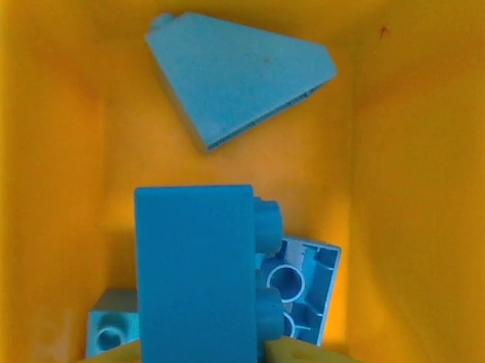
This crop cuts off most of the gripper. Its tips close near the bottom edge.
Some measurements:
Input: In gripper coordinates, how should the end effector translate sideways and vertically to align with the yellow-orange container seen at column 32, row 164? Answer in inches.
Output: 1.7 inches left and 1.6 inches up
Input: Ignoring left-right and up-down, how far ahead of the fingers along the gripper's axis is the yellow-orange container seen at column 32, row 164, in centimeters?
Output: roughly 1.9 centimeters
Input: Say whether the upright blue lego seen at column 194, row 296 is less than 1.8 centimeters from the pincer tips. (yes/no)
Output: no
